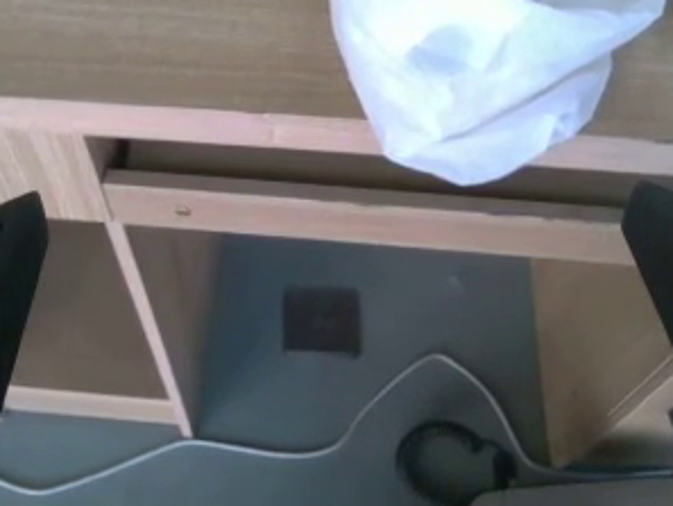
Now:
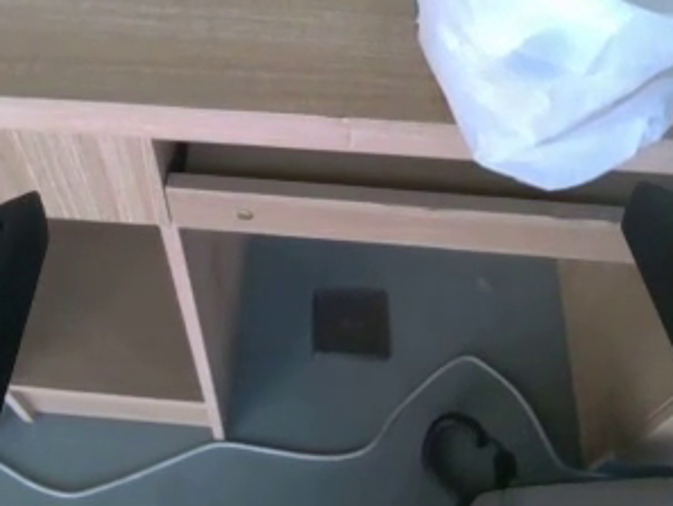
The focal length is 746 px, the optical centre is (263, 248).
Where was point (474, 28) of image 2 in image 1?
[375, 24]
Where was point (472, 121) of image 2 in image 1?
[380, 116]
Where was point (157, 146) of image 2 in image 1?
[90, 142]
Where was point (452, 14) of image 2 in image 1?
[355, 10]
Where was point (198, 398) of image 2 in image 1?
[162, 395]
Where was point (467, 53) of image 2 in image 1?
[371, 48]
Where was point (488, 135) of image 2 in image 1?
[395, 130]
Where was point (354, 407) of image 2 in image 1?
[322, 405]
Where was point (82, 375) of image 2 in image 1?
[49, 373]
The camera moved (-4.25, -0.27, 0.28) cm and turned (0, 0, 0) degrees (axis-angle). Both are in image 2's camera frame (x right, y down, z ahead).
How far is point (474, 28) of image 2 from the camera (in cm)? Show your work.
Match in image 1: (375, 24)
Lens distortion: small
Without the rotation = (375, 24) rotated by (0, 0, 0) degrees = (375, 24)
Disparity in x = 375 - 474 = -99 px
Pixels from centre = 375 - 263 = 112 px
Depth = (focal length * move right - pixels from centre * move ahead) / disparity = (746 * (-4.25) - 112 * 0.28) / (-99) = (-3170.5 - 31.36) / (-99) = -3201.86 / (-99) = 32.3 cm
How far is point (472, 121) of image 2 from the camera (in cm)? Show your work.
Match in image 1: (380, 116)
Lens distortion: small
Without the rotation = (380, 116) rotated by (0, 0, 0) degrees = (380, 116)
Disparity in x = 380 - 472 = -92 px
Pixels from centre = 380 - 263 = 117 px
Depth = (focal length * move right - pixels from centre * move ahead) / disparity = (746 * (-4.25) - 117 * 0.28) / (-92) = (-3170.5 - 32.76) / (-92) = -3203.26 / (-92) = 34.8 cm
